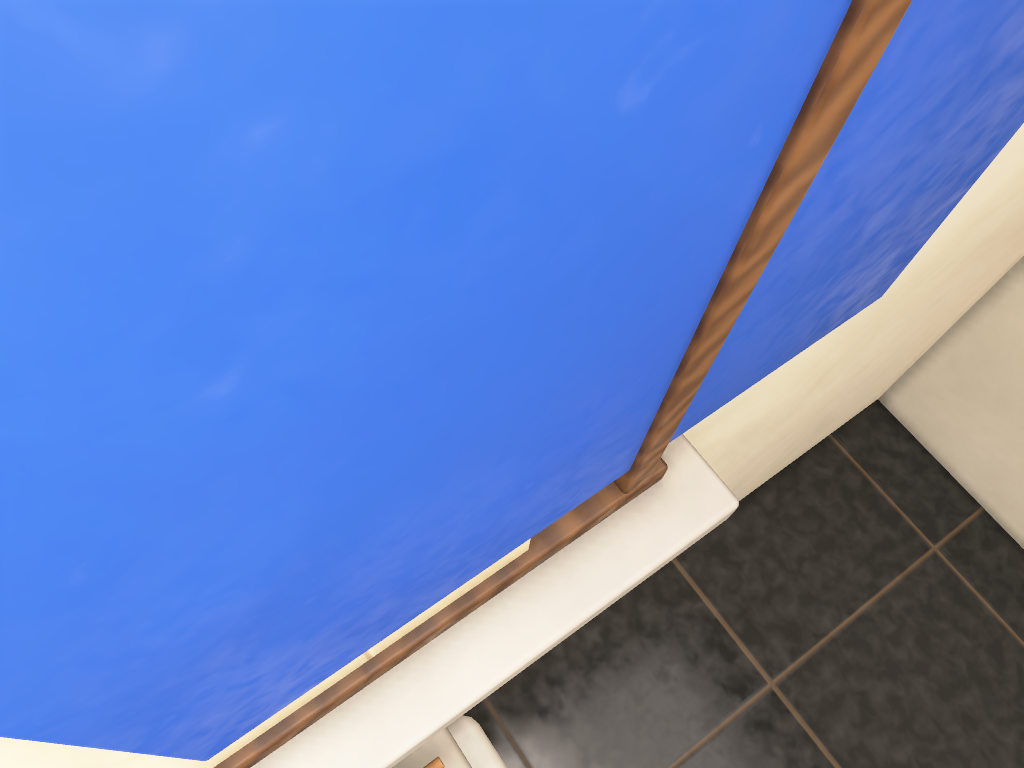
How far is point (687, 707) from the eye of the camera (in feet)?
6.639

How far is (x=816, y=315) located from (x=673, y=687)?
1.542m

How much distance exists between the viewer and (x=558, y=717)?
2.002 m

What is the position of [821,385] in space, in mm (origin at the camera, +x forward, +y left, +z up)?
(1426, -532, -3)

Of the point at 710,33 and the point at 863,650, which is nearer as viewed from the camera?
the point at 710,33

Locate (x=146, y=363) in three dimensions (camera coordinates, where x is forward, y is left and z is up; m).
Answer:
(0.228, 0.101, 0.006)

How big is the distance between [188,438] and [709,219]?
0.257 m

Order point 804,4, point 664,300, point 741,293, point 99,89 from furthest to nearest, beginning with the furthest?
point 741,293
point 664,300
point 804,4
point 99,89

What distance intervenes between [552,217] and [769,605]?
6.722 feet

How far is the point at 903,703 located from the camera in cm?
204.7

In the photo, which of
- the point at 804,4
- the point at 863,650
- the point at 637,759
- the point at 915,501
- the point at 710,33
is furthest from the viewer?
the point at 915,501

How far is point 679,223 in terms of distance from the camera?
14.99 inches

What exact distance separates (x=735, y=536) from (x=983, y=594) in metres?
0.656

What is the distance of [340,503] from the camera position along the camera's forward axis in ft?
1.301

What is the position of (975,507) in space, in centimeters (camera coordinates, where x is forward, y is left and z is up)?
(228.2, -127.4, -34.0)

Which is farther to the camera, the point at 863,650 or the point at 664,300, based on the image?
the point at 863,650

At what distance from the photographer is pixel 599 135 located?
0.915ft

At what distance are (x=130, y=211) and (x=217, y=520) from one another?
176 mm

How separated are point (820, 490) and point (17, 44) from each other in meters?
2.365

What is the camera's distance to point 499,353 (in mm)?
372

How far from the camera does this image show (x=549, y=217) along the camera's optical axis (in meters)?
0.302

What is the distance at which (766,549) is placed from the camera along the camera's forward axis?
2.206m

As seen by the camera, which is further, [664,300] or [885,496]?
[885,496]
